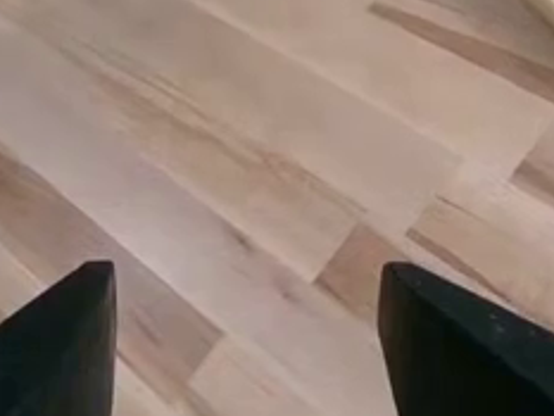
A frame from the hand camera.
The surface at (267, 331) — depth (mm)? 370 mm
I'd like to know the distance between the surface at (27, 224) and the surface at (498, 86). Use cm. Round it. 26 cm
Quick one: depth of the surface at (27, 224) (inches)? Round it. 17 in
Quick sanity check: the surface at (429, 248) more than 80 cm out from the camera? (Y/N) N
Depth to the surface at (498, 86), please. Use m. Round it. 0.38 m
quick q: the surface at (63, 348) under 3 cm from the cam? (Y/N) N
